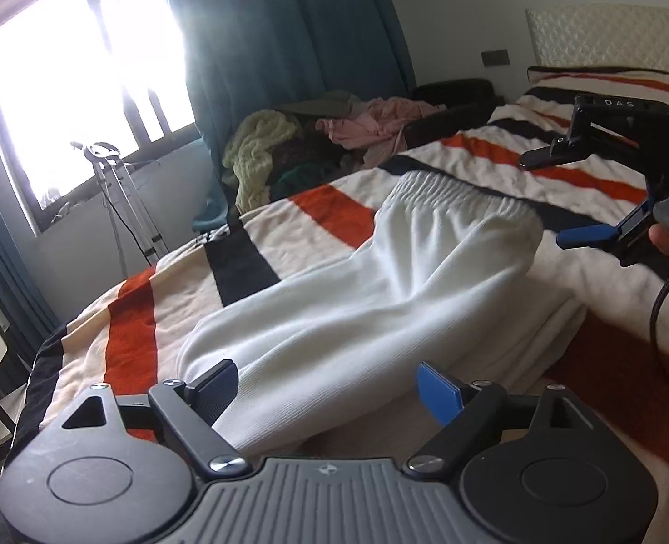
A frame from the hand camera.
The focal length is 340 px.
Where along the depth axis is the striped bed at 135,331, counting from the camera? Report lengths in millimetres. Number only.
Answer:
486
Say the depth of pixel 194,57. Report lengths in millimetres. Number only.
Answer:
1326
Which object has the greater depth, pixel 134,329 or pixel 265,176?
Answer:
pixel 265,176
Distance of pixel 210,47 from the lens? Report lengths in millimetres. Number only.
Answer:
1348
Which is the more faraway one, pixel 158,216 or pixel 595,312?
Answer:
pixel 158,216
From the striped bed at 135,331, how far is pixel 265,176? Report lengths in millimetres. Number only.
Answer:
998
